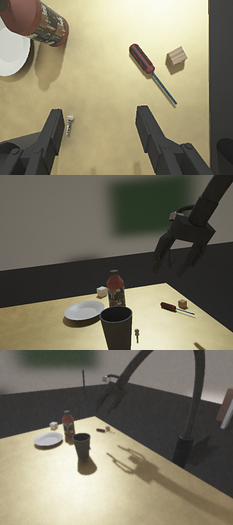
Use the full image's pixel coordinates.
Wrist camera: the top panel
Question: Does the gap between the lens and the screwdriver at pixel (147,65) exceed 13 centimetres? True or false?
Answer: true

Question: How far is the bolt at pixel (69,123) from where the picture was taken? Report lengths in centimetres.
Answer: 32.9 centimetres

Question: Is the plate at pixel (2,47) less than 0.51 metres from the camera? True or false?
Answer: true

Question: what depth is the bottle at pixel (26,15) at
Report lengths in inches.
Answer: 8.8 inches

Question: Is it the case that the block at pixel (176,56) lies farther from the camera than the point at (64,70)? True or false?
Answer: false

